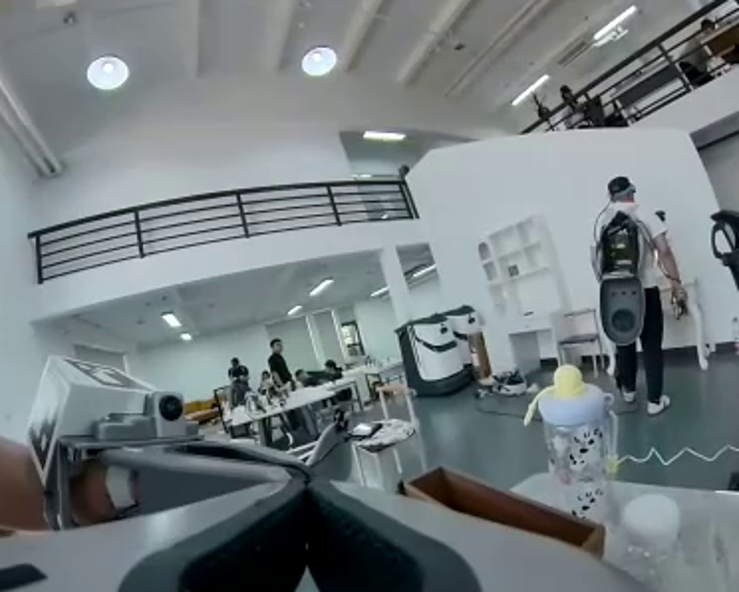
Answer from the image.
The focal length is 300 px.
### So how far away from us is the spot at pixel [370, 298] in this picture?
About 20.1 feet.

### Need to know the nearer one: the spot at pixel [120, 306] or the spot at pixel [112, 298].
The spot at pixel [112, 298].

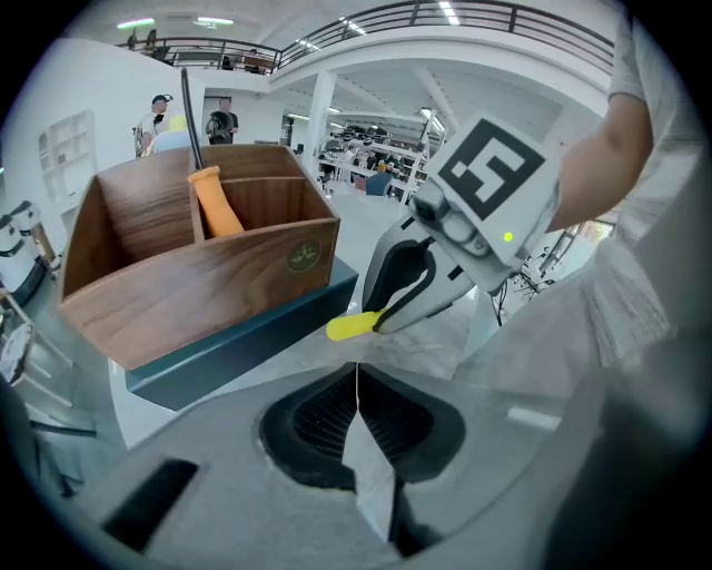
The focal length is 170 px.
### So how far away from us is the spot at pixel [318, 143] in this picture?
About 8.2 feet.

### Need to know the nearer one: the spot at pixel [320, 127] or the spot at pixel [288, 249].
The spot at pixel [288, 249].

